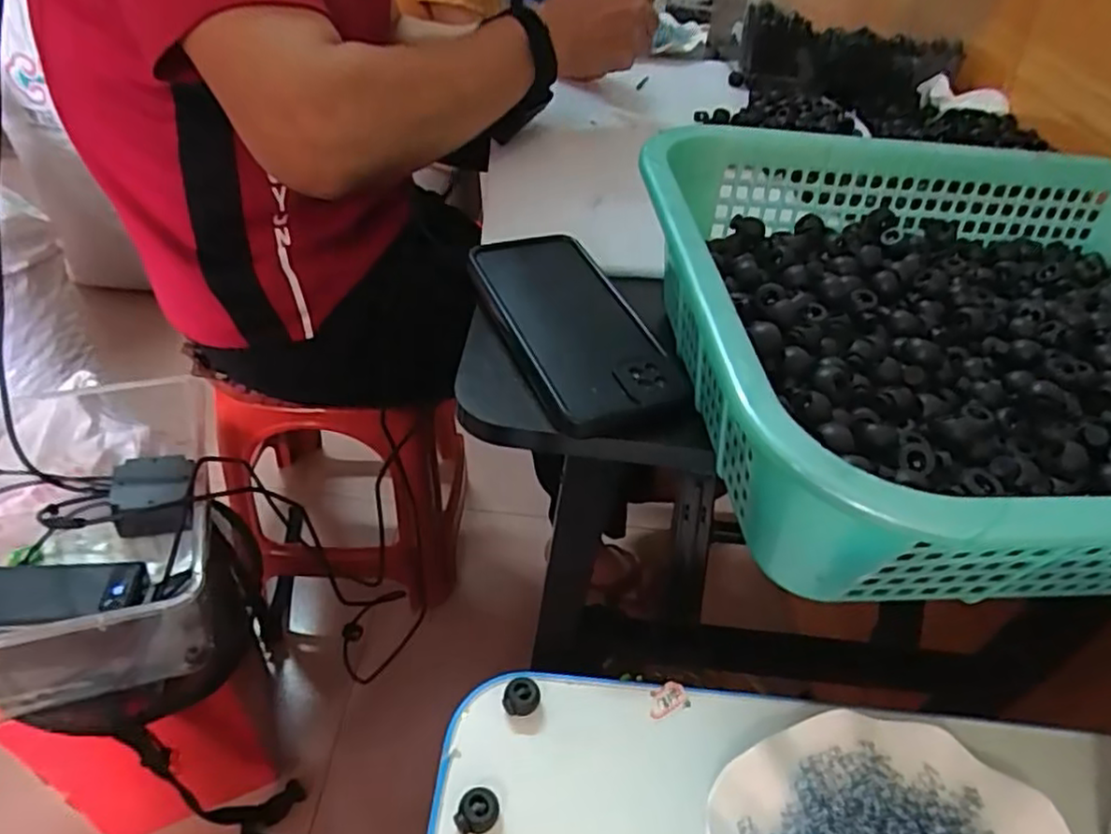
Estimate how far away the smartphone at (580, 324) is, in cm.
39.8
